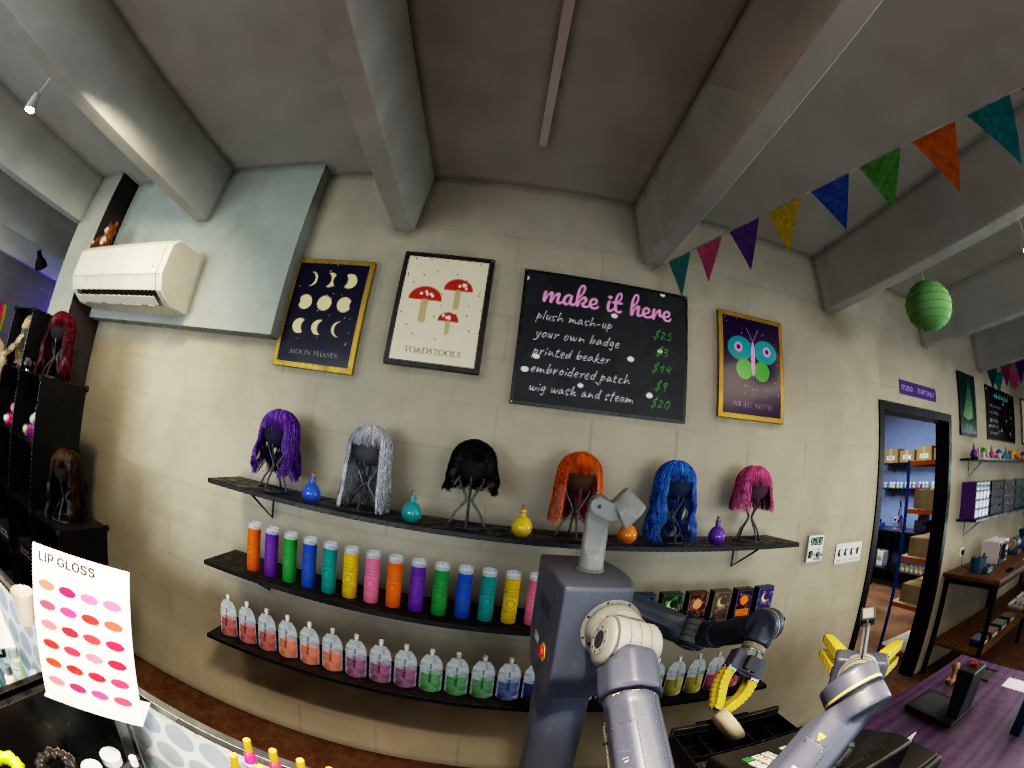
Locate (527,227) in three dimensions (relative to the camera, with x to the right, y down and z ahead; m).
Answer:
(0.074, -0.750, 1.869)

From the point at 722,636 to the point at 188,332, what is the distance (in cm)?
260.1

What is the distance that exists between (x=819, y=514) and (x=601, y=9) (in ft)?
8.091

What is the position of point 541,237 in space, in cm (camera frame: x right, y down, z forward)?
(14.0, -69.6, 186.3)

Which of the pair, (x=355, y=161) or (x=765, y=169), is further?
(x=355, y=161)

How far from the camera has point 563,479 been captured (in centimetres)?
148.1

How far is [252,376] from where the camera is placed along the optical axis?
1.671m

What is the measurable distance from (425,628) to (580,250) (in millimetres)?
1858

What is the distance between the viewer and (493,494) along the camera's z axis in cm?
151.0

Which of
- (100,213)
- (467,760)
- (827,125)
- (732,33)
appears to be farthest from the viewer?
(100,213)

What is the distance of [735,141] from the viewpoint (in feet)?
3.189

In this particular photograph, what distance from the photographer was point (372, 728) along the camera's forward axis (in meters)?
1.404

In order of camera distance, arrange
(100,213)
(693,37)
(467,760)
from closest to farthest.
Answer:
1. (693,37)
2. (467,760)
3. (100,213)

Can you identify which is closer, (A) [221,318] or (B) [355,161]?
(A) [221,318]

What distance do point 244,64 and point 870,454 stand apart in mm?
3744

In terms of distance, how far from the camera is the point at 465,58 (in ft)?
3.749

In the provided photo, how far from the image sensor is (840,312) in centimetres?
192.3

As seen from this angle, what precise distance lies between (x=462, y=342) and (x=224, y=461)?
4.209 feet

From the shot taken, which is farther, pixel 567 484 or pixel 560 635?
pixel 567 484

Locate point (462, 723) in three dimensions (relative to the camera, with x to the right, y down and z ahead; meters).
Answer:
(-0.231, 1.581, 1.443)

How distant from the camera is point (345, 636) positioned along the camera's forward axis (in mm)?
1493

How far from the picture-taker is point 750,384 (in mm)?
1775

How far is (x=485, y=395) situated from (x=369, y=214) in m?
1.082
